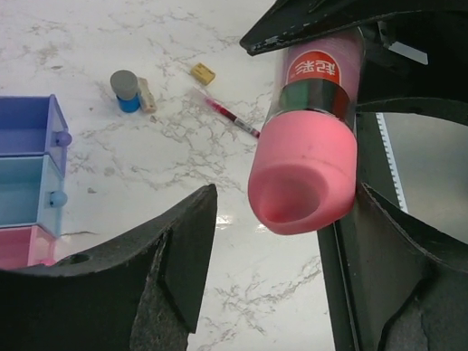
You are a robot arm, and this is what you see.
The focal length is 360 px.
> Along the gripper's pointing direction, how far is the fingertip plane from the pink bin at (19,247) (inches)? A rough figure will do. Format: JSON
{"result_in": 3}
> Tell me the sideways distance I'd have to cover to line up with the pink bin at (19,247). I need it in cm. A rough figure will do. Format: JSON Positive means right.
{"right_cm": -29}
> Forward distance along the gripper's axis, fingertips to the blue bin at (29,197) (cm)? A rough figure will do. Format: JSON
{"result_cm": 14}
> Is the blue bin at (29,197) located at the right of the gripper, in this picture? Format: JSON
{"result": false}
